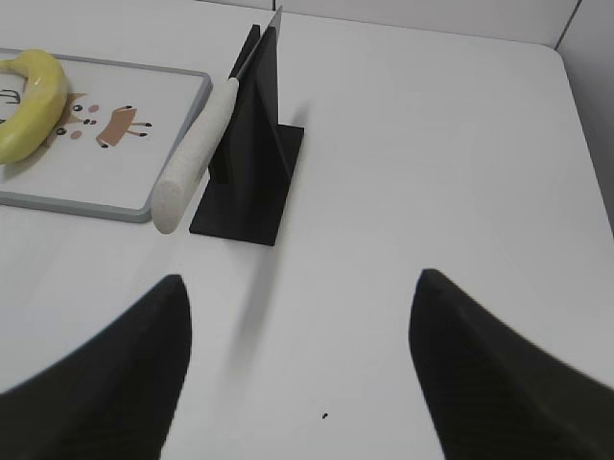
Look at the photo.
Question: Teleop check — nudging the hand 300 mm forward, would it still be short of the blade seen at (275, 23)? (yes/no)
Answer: yes

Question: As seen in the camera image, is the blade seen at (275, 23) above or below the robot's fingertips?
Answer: In the camera image, the blade seen at (275, 23) is above the robot's fingertips.

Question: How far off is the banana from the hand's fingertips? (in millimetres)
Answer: approx 429 mm

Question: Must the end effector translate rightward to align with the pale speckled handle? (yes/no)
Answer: no

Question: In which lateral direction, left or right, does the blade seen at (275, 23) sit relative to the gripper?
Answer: Left, that's it.

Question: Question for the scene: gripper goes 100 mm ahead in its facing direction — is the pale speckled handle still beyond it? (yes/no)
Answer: yes

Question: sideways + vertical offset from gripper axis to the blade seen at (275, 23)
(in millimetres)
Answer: Move 20 mm left and 51 mm up.

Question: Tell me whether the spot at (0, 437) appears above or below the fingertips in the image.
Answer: In the image, the spot at (0, 437) is below the fingertips.

